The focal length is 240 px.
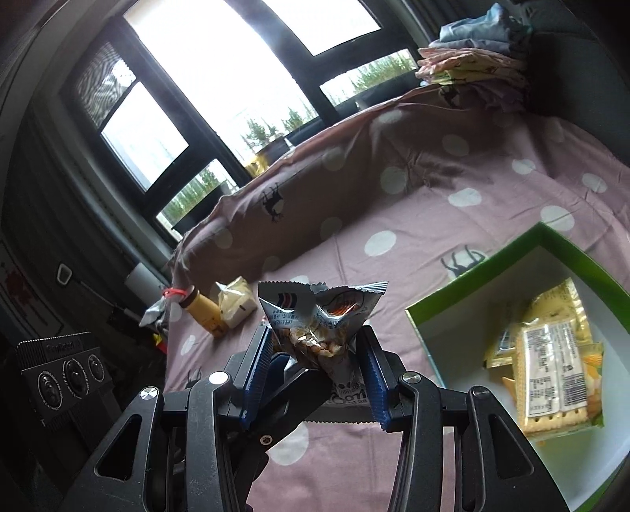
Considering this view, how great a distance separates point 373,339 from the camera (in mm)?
100

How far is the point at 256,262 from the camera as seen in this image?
2.295 feet

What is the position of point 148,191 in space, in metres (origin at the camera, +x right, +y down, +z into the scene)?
(-1.006, -0.475, 1.183)

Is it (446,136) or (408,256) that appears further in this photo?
(446,136)

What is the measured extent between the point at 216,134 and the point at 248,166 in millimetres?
262

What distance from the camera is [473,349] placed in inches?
8.33

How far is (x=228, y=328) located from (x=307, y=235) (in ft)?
1.036

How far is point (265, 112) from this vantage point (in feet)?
3.624

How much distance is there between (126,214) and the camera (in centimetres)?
113.2

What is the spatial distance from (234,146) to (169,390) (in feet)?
3.960

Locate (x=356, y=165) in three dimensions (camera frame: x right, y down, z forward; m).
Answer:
(0.109, -0.261, 0.565)

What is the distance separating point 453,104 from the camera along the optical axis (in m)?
0.442

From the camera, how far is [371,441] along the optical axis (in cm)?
20.6

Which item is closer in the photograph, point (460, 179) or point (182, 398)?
point (182, 398)

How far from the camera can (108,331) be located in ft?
4.757

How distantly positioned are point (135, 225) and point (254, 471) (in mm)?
1582

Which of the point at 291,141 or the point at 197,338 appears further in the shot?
the point at 291,141
